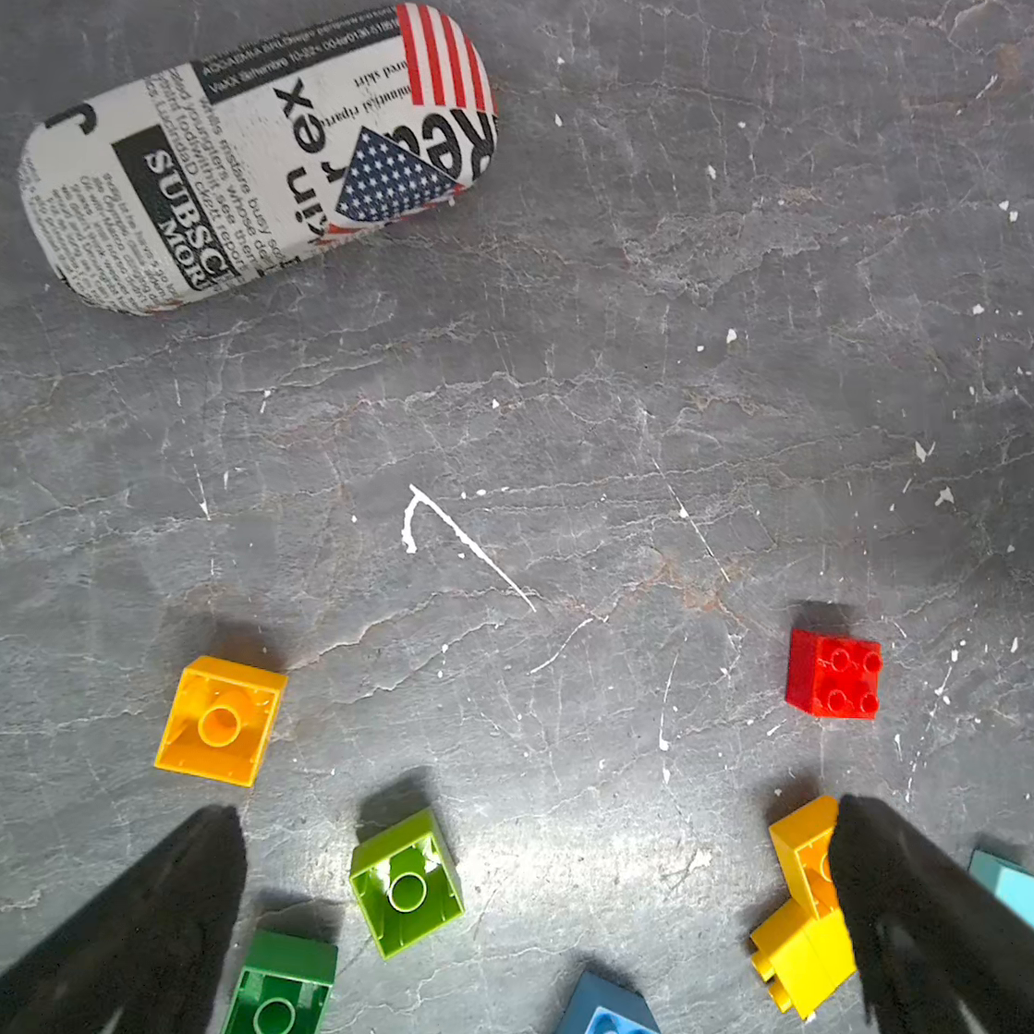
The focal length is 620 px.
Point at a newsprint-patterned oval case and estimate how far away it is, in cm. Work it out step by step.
Pixel: (249, 158)
Edges: (38, 238), (487, 72)
Size in the image = sqrt((487 - 38)^2 + (238 - 72)^2) = 479 px
True size ≈ 15.8 cm
Depth = focal length * true size / size in the image = 620 * 15.8 / 479 = 20.5 cm
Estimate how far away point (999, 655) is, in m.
0.308
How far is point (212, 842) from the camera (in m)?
0.088
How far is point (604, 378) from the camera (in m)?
0.265
